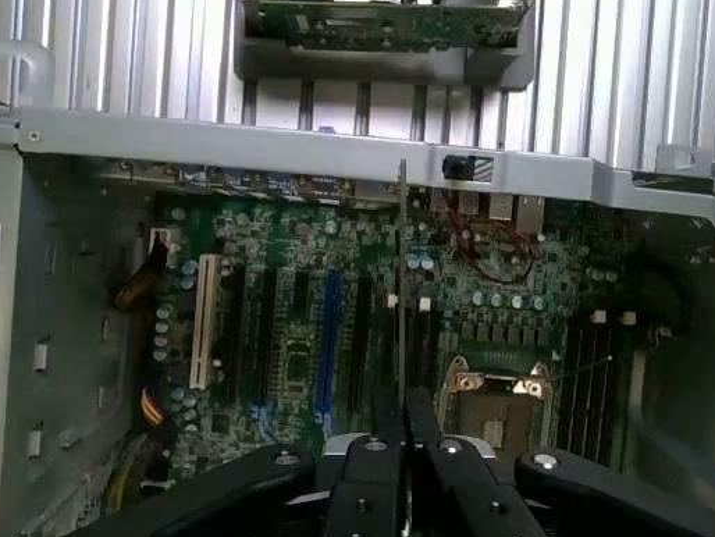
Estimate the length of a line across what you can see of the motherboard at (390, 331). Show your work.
Actual span ≈ 28.4 cm
Edge pixels: (150, 337), (580, 327)
Apparent span = √((580 − 150)² + (337 − 327)²) = 430 px
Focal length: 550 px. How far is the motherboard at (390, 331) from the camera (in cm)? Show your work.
Depth = focal length × actual span / apparent span = 550 × 28.4 / 430 = 36.3 cm
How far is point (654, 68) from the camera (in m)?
0.39
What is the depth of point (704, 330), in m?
0.30
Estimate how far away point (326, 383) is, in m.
0.36
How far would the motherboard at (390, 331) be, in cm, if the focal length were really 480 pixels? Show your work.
Depth = focal length × actual span / apparent span = 480 × 28.4 / 430 = 31.7 cm
